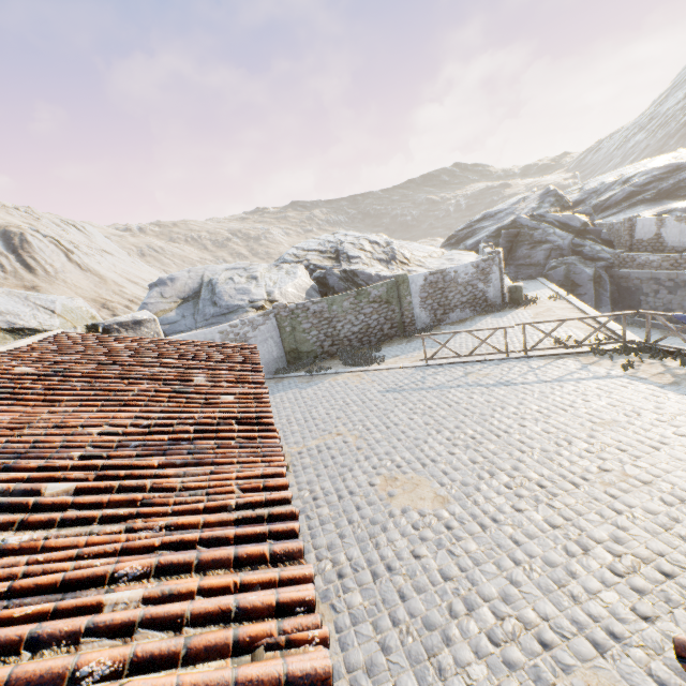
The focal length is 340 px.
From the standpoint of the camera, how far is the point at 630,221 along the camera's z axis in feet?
72.8

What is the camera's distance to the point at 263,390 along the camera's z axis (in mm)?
5266

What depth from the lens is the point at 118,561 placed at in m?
2.01

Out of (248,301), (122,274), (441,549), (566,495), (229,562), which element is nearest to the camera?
(229,562)

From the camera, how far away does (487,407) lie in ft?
31.2

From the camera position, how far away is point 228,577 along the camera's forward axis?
2.03 metres

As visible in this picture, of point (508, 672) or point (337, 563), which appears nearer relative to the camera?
point (508, 672)

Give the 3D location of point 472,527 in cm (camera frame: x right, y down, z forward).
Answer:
(221, 316, 586)

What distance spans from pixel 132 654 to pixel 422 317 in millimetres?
17790

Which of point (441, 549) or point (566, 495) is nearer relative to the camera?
point (441, 549)

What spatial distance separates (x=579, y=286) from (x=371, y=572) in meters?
25.0

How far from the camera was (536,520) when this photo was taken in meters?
5.74

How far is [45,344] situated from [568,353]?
1427 centimetres

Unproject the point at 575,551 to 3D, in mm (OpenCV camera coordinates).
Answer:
(3444, 3094, 5090)

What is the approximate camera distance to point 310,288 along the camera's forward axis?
19.9m

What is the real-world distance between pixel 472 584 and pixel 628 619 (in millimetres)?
1787

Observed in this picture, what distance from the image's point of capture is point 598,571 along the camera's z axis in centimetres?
475

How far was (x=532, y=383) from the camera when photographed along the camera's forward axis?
1031cm

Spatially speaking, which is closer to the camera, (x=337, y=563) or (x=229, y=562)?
(x=229, y=562)

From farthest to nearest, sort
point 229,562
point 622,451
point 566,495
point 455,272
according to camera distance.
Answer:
point 455,272
point 622,451
point 566,495
point 229,562

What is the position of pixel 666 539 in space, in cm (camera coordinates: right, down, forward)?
(469, 285, 498)

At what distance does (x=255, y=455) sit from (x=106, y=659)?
1.94m

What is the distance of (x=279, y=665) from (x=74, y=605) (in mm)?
1098
